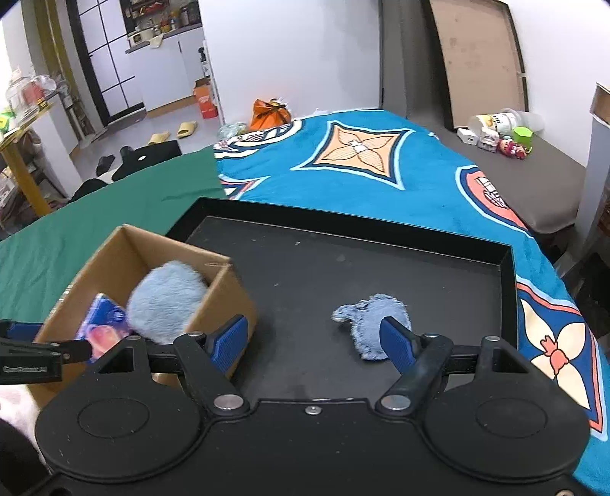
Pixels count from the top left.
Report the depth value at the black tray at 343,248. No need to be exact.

Around 13 in.

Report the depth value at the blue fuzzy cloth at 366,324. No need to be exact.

Around 9 in.

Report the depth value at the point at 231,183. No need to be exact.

Around 18 in.

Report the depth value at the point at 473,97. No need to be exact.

Around 21 in.

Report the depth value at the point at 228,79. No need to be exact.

Around 47 in.

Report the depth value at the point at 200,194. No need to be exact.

Around 17 in.

